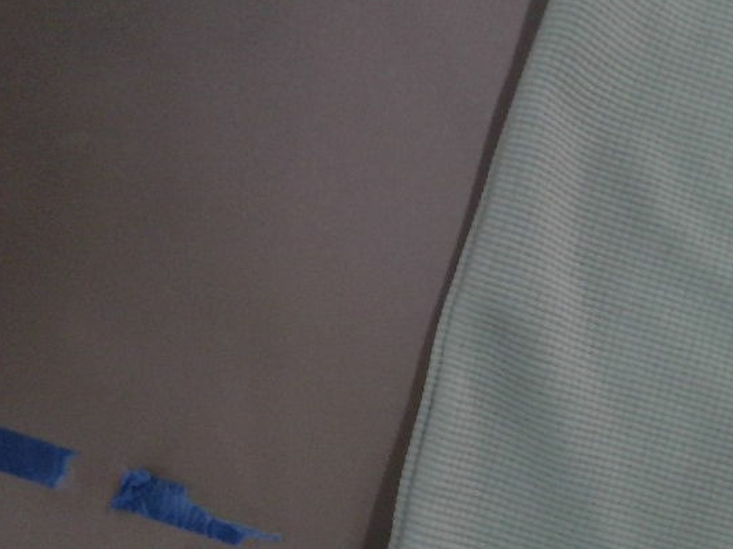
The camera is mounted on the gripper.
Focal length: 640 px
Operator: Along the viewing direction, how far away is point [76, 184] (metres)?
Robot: 0.158 m.
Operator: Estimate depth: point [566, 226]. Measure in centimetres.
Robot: 16.3 cm.
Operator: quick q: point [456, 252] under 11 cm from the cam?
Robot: No.
